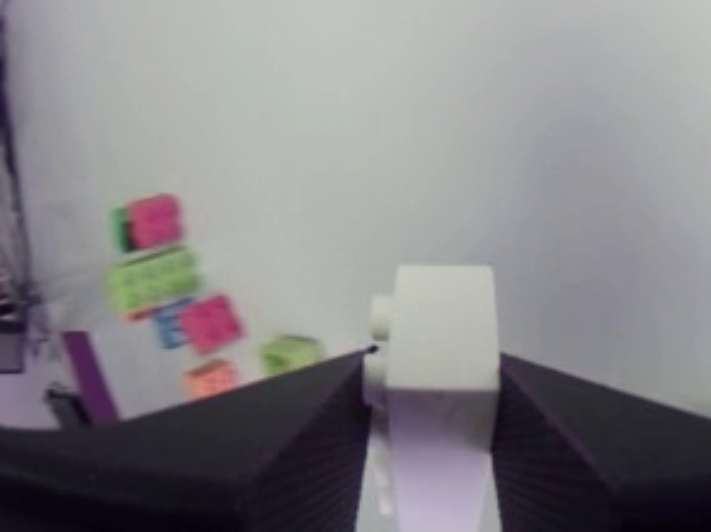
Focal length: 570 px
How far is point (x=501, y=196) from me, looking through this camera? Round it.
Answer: Estimated at 0.20 m.
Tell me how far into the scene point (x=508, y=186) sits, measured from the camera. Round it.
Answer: It's roughly 0.19 m from the lens.
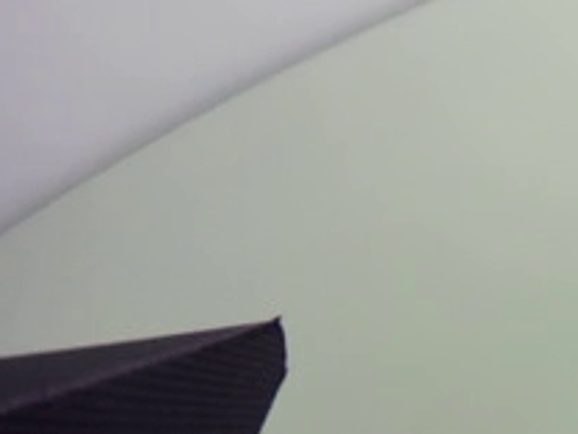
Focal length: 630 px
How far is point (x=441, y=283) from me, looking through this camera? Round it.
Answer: Estimated at 0.36 m.
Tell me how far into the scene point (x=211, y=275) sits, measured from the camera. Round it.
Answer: It's roughly 0.45 m from the lens.
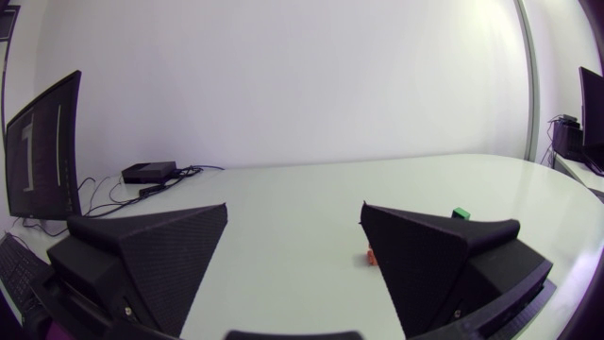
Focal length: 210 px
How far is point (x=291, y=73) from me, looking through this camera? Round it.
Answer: Estimated at 0.73 m.
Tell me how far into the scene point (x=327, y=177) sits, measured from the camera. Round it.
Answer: It's roughly 0.67 m from the lens.
